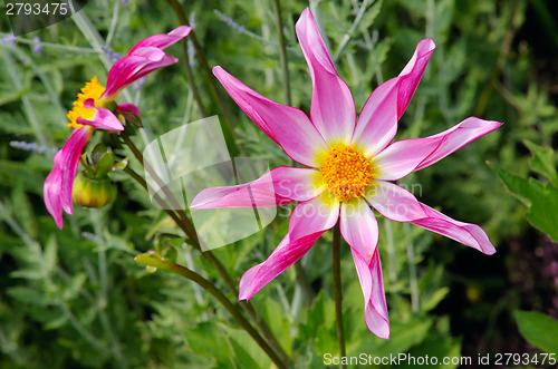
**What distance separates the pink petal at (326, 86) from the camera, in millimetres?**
Looks like 320 millimetres.

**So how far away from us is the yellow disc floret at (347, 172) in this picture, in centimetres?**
Close to 32.9 centimetres.

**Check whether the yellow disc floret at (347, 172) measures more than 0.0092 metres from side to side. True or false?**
true

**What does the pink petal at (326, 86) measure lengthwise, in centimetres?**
About 4.9 centimetres.

